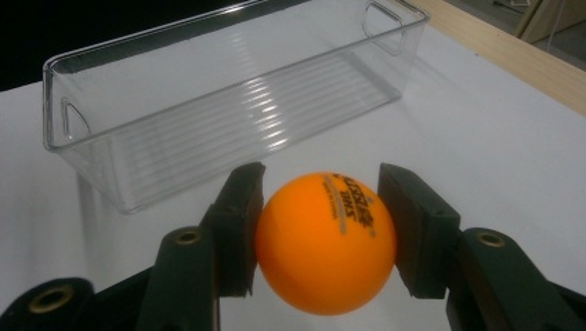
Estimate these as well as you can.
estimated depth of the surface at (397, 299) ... 17 centimetres
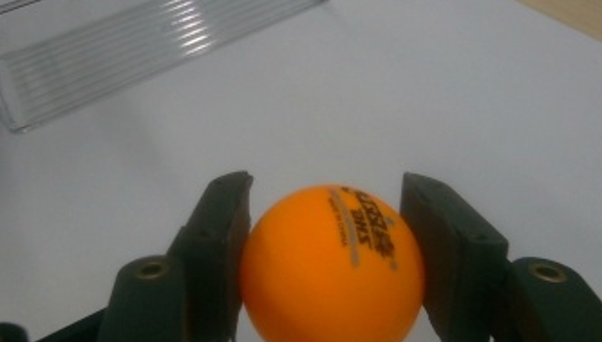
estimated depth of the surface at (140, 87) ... 26 centimetres
